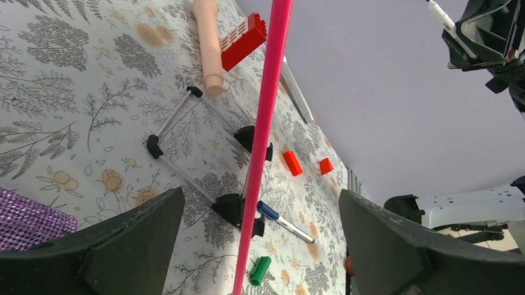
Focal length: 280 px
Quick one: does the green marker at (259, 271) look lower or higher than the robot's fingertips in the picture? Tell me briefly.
The green marker at (259, 271) is lower in the picture.
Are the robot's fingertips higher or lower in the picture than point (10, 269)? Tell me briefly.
In the picture, the robot's fingertips appear higher than point (10, 269).
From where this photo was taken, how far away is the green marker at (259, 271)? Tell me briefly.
Approximately 13.0 inches.
